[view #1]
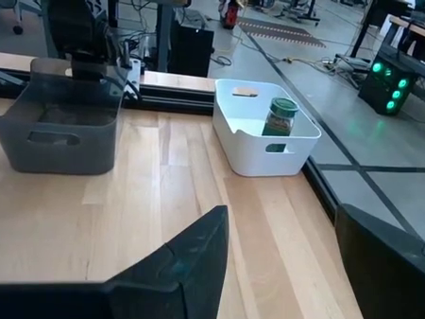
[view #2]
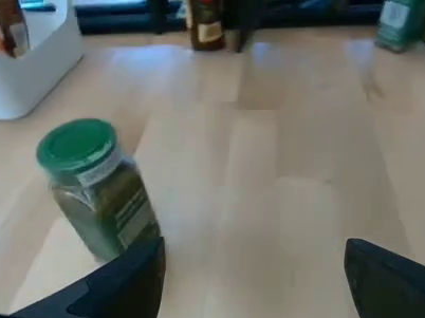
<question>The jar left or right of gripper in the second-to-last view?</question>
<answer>right</answer>
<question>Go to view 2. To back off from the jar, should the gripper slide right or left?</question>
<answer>right</answer>
